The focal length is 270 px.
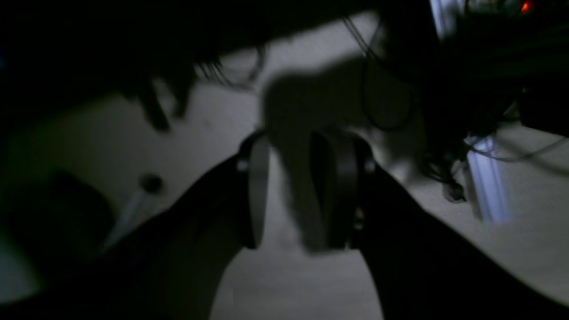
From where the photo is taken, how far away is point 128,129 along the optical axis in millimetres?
328

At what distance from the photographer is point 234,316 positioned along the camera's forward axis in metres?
0.370

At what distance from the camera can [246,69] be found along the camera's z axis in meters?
0.297

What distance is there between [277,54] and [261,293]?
0.964 ft

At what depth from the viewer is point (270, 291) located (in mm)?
352

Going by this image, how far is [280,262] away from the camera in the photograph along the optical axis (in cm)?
34.1

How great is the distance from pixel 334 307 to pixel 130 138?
0.325 metres

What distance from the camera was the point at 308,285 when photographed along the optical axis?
342mm

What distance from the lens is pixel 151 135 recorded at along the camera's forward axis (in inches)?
12.90

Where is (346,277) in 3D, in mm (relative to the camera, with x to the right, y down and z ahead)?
(77, 147, 331)

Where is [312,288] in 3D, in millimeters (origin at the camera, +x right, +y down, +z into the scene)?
(36, 164, 342)

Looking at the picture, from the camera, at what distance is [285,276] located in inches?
13.55

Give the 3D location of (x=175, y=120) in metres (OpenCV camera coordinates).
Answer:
(-0.122, -0.044, 0.320)

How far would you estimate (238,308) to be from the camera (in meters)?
0.366

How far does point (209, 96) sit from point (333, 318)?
0.315 m
